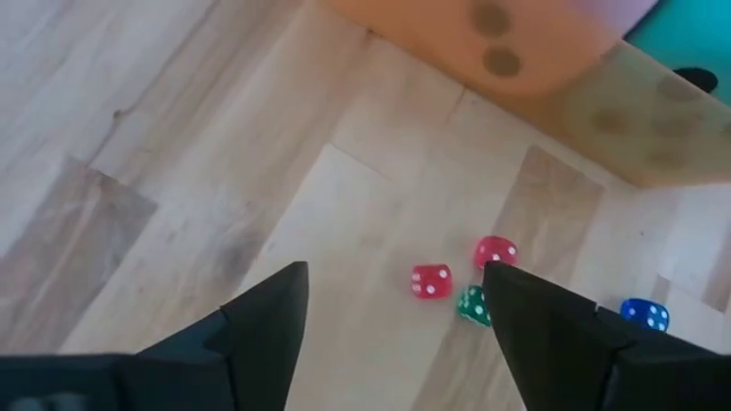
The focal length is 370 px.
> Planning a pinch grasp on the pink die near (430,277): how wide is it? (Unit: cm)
~1.7 centimetres
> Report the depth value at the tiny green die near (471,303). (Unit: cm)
~15.9 centimetres
